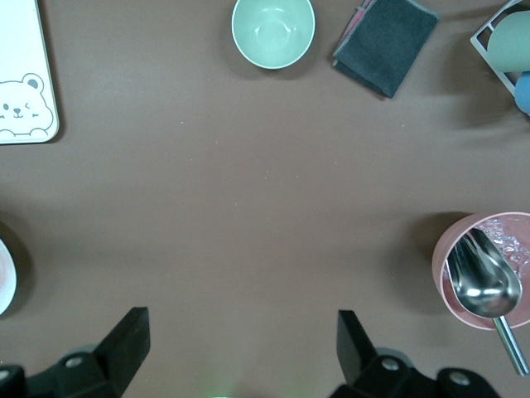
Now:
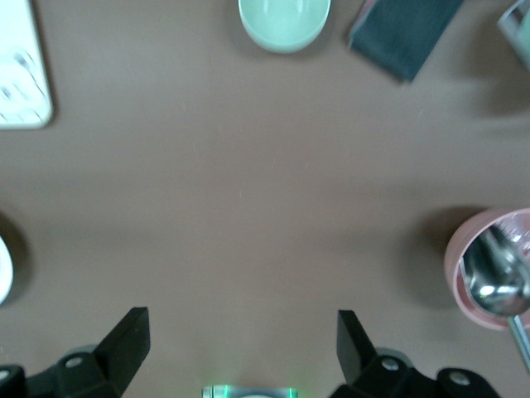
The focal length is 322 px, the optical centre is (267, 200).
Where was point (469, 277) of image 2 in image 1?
[456, 280]
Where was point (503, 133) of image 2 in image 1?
[481, 143]
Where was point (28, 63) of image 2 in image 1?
[39, 85]
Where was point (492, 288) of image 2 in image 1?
[478, 291]
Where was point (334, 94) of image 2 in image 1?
[322, 110]
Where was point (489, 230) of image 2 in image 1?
[472, 233]
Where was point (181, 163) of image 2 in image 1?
[179, 176]
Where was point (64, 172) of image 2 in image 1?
[68, 185]
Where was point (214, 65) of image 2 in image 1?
[210, 84]
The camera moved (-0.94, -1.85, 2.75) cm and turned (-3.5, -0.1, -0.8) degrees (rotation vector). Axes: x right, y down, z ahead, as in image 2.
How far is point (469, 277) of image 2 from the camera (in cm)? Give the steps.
Match in image 1: (456, 280)
Lens distortion: small
Without the rotation = (456, 280) rotated by (3.5, 0.1, 0.8) degrees = (453, 262)
Disparity in x = 453 - 469 = -16 px
Pixels from centre = 453 - 267 = 186 px
Depth = (focal length × move right - pixels from centre × move ahead) / disparity = (322 × (-0.94) - 186 × 2.75) / (-16) = (-302.68 - 511.5) / (-16) = -814.18 / (-16) = 50.9 cm
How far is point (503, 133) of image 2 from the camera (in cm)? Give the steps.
Match in image 1: (481, 143)
Lens distortion: small
Without the rotation = (481, 143) rotated by (3.5, 0.1, 0.8) degrees = (485, 125)
Disparity in x = 485 - 503 = -18 px
Pixels from centre = 485 - 267 = 218 px
Depth = (focal length × move right - pixels from centre × move ahead) / disparity = (322 × (-0.94) - 218 × 2.75) / (-18) = (-302.68 - 599.5) / (-18) = -902.18 / (-18) = 50.1 cm
